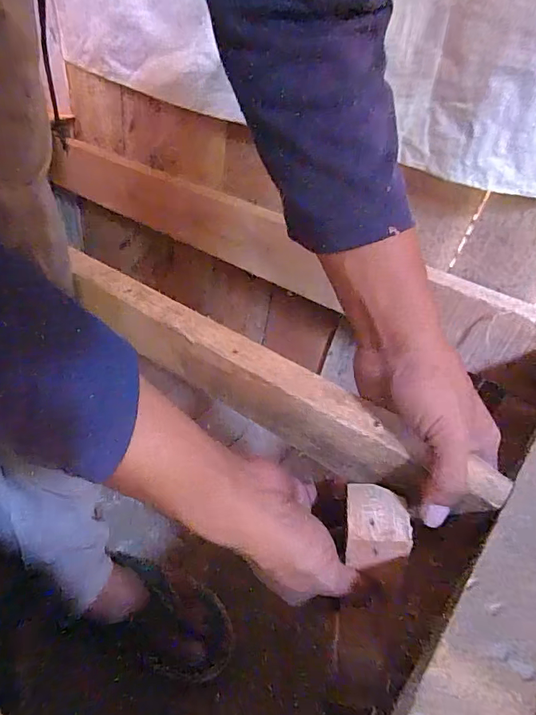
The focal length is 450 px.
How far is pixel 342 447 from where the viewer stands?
0.318 m

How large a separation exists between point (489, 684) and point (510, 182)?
398mm

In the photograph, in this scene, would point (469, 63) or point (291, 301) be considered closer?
point (469, 63)

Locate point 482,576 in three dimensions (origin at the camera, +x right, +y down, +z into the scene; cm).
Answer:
(10.4, 10.8, 23.3)

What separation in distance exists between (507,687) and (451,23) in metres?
0.479

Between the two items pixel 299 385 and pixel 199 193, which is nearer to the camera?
pixel 299 385

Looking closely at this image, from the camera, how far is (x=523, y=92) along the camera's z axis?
38.8cm

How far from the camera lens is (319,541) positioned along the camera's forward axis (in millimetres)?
270

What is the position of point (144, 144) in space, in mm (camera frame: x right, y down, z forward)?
(-197, -335, 692)

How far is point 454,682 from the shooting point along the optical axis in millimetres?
194

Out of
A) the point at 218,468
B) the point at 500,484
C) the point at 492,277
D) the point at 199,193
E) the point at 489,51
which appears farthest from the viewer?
the point at 199,193

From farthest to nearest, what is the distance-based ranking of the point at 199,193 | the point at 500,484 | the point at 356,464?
the point at 199,193
the point at 356,464
the point at 500,484

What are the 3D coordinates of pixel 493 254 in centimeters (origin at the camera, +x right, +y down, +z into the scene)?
(22.8, -10.5, 48.9)

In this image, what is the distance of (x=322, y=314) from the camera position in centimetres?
69.9

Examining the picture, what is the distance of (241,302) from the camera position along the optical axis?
744 millimetres

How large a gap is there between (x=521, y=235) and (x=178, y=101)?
0.450 metres

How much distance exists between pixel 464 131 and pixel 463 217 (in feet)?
0.315

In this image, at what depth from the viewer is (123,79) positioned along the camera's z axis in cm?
64.5

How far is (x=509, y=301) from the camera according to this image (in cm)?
48.4

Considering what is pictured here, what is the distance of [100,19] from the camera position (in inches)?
24.64

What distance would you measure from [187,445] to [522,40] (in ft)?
1.302

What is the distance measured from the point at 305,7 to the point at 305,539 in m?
0.295

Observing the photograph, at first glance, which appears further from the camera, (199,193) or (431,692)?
(199,193)
